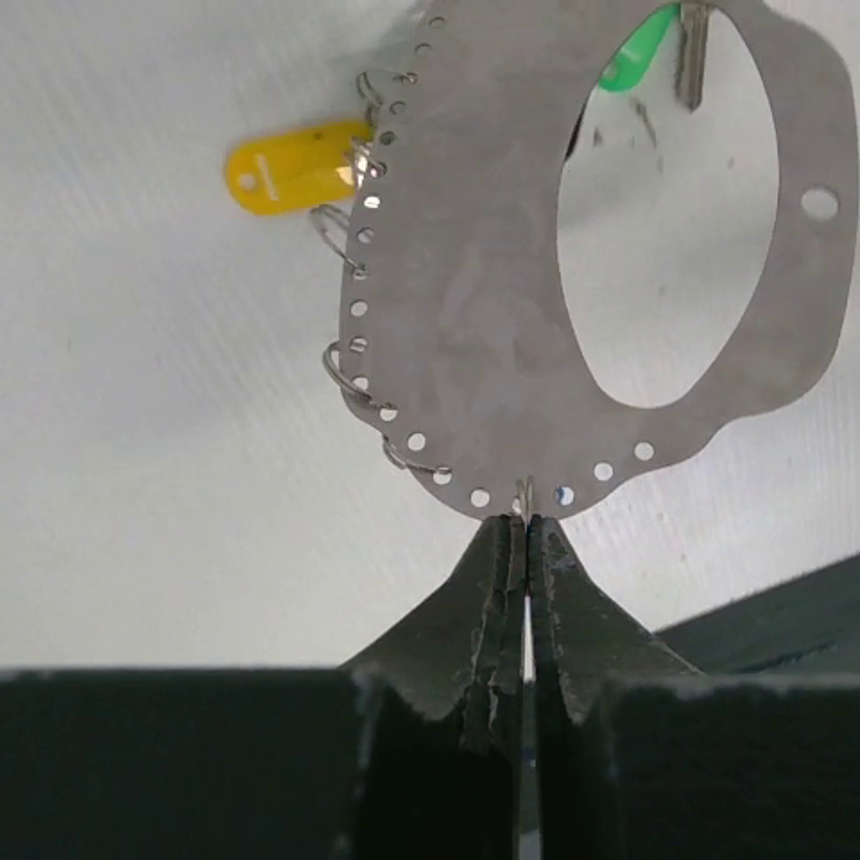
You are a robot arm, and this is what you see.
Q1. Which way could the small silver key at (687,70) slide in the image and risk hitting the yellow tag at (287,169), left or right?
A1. Left

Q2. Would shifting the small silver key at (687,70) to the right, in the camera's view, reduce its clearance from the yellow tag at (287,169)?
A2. No

